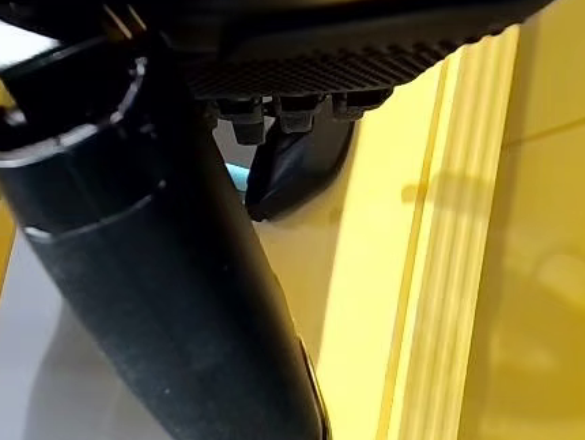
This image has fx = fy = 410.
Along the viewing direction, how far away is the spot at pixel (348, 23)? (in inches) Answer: 2.5
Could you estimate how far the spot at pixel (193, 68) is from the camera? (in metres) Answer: 0.070
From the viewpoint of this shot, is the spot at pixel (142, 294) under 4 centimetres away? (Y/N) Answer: N
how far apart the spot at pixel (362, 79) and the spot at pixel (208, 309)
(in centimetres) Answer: 5.3
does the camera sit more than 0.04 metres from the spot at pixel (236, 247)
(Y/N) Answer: Y
